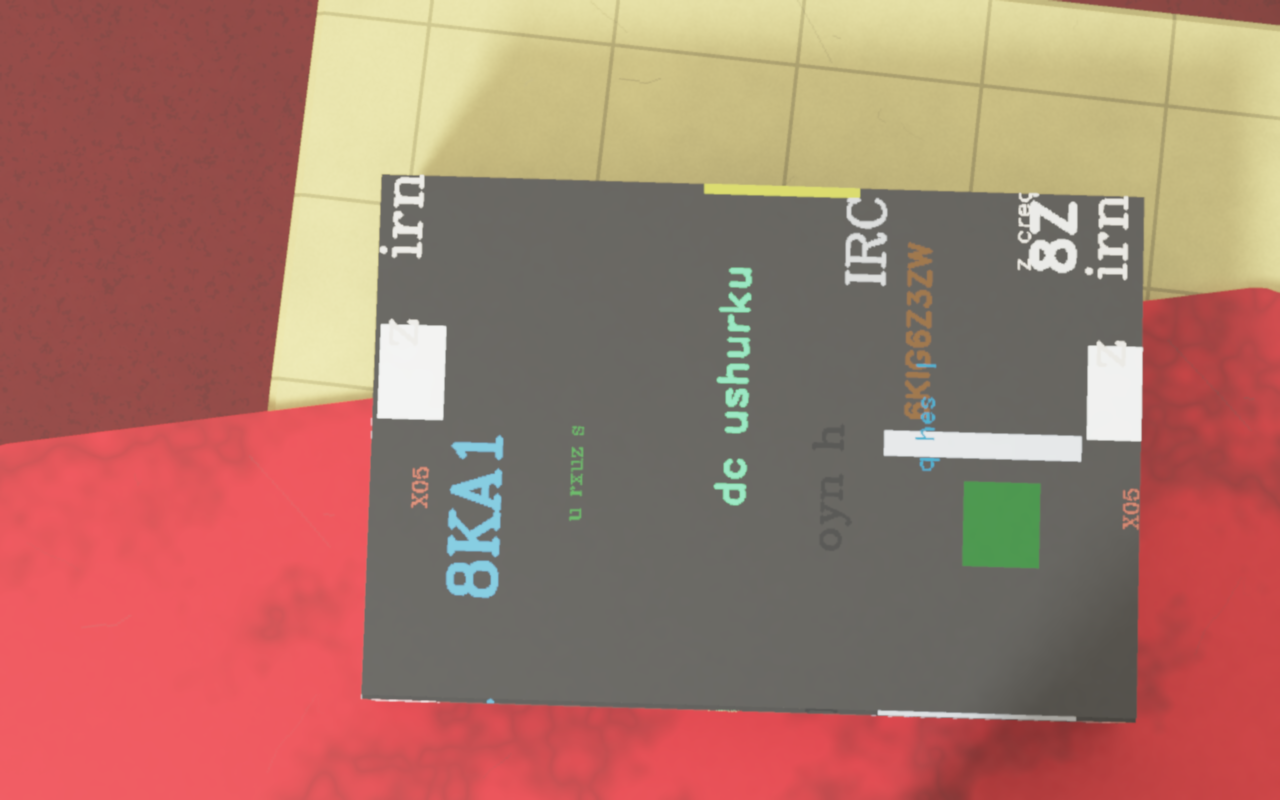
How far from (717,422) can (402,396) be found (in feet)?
0.248

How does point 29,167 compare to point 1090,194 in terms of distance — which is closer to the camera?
point 1090,194

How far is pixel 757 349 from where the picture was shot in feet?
2.540

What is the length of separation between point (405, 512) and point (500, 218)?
7.4cm

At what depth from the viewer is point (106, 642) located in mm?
800

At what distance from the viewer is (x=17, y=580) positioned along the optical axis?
0.802 m

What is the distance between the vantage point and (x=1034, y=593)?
768mm

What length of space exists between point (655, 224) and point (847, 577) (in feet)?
0.316

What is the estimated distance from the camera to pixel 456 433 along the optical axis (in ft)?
2.534

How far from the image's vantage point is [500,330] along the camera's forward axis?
2.542 feet

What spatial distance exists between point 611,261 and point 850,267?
5.7 centimetres

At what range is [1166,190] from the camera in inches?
32.02

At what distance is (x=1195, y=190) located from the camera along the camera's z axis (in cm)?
81.3

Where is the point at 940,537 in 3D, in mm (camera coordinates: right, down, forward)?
(71, 33, 770)

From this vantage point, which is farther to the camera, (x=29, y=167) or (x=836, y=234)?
(x=29, y=167)

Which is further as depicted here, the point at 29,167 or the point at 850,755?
the point at 29,167

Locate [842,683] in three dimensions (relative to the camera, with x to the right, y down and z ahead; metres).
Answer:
(0.048, 0.067, 0.766)
